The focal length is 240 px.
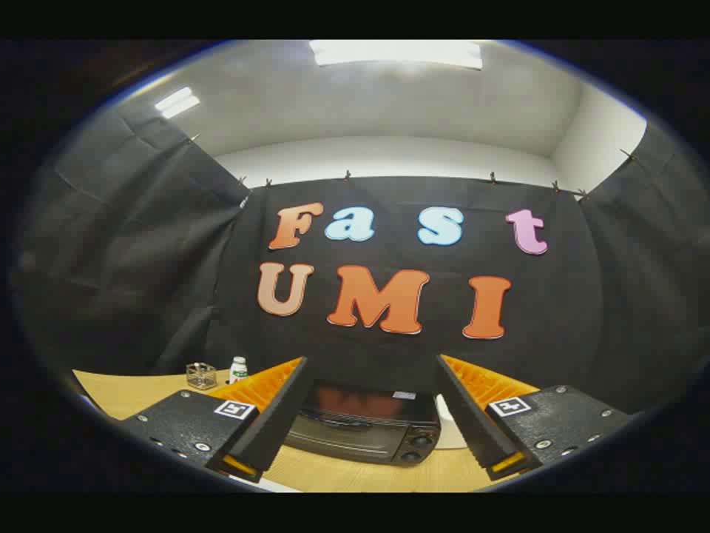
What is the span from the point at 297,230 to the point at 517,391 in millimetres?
1041

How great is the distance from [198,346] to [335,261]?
0.854 m

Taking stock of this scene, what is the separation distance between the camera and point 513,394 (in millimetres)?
74

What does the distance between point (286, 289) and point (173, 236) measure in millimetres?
614

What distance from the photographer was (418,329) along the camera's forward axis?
2.519ft

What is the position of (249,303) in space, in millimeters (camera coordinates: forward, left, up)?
(1005, 486, -192)

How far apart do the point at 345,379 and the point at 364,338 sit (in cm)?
19.9

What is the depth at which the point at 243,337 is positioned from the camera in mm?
961

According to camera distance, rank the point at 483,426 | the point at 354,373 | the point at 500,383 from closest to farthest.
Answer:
the point at 483,426, the point at 500,383, the point at 354,373

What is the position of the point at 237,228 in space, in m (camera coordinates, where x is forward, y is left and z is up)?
(1.127, 0.617, 0.229)

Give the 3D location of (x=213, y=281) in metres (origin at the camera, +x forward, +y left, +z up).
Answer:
(1.053, 0.722, -0.083)

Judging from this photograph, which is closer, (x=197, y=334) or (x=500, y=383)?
(x=500, y=383)

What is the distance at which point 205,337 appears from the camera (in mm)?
971

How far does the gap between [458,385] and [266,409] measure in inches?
3.59

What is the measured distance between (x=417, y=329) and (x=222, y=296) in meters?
0.908

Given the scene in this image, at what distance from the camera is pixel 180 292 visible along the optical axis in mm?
908

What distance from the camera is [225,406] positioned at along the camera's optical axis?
69 millimetres

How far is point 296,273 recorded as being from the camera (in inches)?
37.83

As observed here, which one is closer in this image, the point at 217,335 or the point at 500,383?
the point at 500,383

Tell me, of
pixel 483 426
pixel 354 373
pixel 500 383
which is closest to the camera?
pixel 483 426

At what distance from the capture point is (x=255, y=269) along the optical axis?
1.045 meters

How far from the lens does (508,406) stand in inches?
2.41
